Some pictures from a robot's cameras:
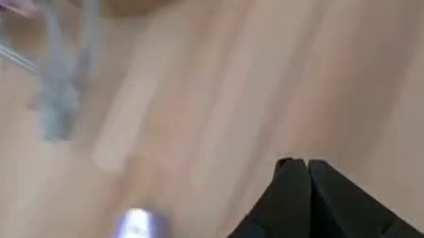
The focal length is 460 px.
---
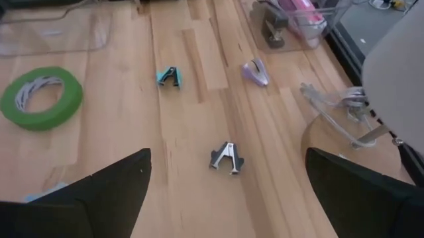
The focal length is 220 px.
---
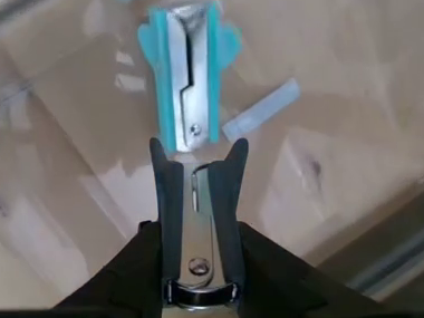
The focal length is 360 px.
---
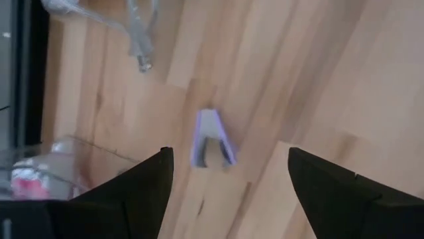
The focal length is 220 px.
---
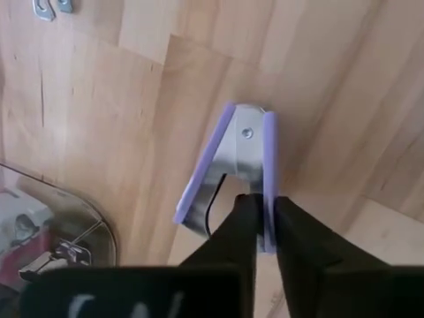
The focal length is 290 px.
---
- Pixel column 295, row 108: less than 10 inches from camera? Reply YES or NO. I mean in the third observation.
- YES
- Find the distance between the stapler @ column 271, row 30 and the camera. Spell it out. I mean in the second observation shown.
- eighteen inches
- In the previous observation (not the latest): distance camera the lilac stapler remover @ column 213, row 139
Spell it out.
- eight inches
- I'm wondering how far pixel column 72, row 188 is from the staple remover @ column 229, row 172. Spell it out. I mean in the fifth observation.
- four inches
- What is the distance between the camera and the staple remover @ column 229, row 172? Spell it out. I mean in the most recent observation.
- five inches
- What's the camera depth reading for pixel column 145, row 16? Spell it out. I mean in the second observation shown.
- twenty inches
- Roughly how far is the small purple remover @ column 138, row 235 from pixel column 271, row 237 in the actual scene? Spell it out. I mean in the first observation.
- seven inches
